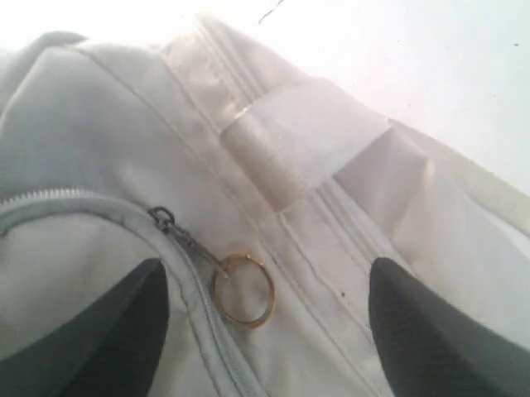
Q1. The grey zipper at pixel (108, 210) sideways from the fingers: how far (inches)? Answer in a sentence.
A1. Laterally, the grey zipper at pixel (108, 210) lies away from the gripper tips by 2.2in left.

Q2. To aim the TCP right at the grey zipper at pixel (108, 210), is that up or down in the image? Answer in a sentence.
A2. In my own camera frame, to point at the grey zipper at pixel (108, 210) I have to go up.

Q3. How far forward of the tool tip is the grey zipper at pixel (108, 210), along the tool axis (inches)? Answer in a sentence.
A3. The along-axis distance from the fingertips to the grey zipper at pixel (108, 210) works out to 1.1in.

